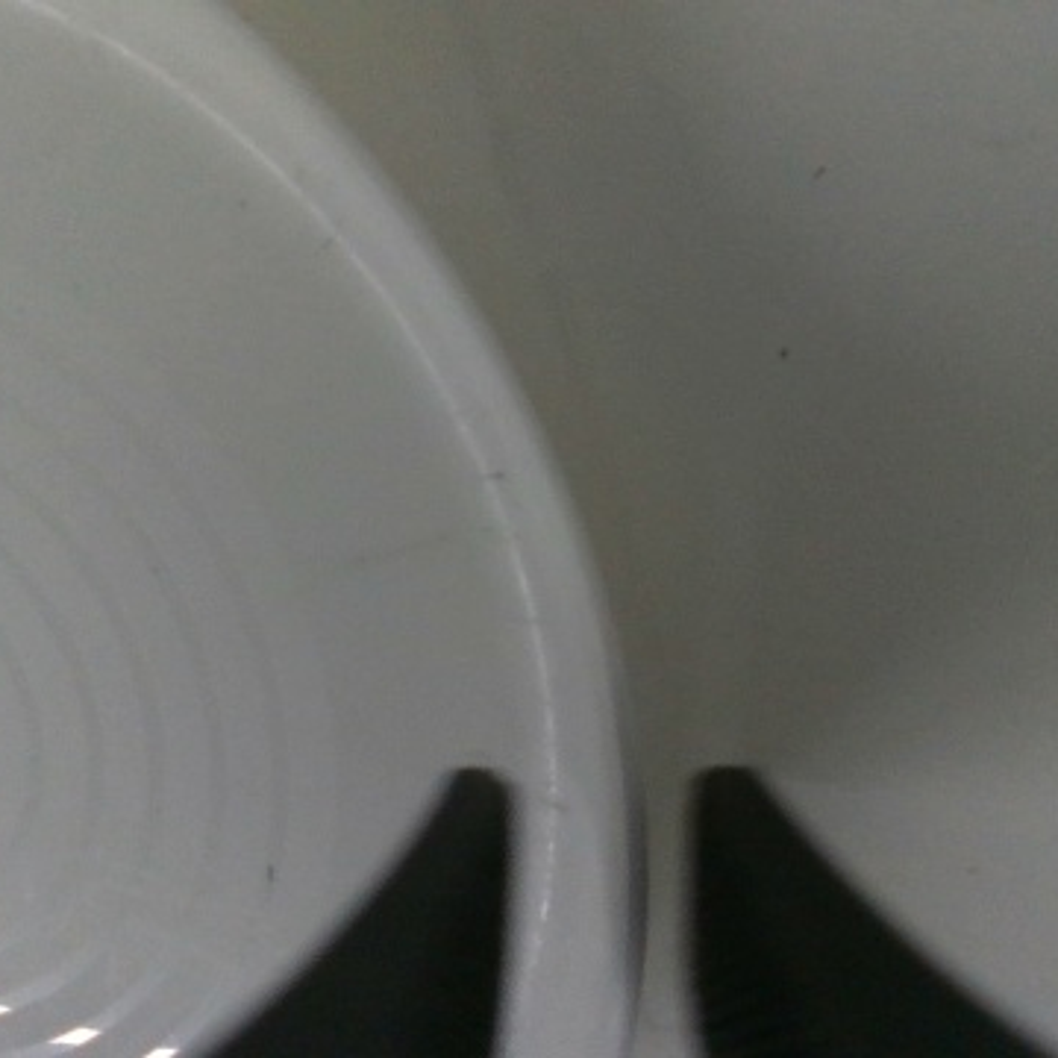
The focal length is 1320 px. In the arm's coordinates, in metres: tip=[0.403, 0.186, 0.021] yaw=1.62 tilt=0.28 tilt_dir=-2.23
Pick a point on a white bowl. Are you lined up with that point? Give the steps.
White bowl: at (89, 577)
Going straight down, the gripper lands at: (594, 871)
Gap right in the image ≈ -0.050 m
Gap up in the image ≈ 0.025 m
Image right, in the arm's axes = (cos(yaw), sin(yaw)) = (cos(1.62), sin(1.62)) = (-0.049, 0.999)
Image up, in the arm's axes = (-sin(yaw), cos(yaw)) = (-0.999, -0.049)
Move = gap right × image right + gap up × image up = -0.050 × (-0.049, 0.999) + 0.025 × (-0.999, -0.049) = (-0.023, -0.051) m
Goal = tip + move = (0.403, 0.186) + (-0.023, -0.051) = (0.380, 0.135) m
Distance to move = √((-0.023)² + (-0.051)²) = 0.056 m
Lined up (within 0.02 m)? 0.056 ≥ 0.02, so no
